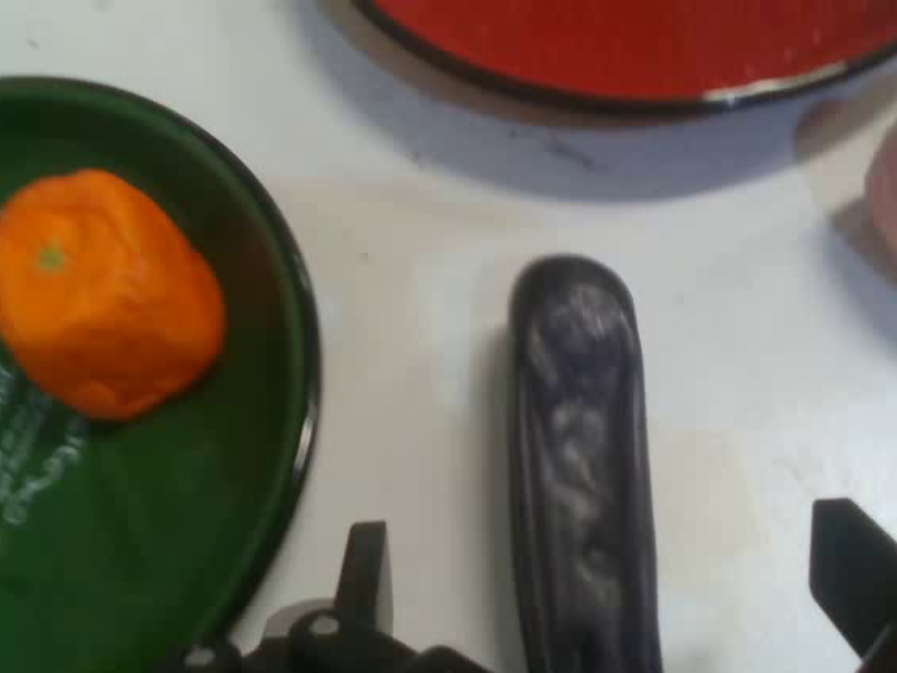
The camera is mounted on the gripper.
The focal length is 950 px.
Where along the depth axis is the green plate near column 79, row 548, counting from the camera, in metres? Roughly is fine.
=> Approx. 0.28 metres.
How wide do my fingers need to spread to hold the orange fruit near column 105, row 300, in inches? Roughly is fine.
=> Approx. 3 inches.
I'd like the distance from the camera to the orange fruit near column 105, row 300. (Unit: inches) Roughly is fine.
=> Approx. 10 inches.
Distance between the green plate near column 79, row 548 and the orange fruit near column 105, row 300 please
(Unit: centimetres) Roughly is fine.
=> Approx. 8 centimetres.
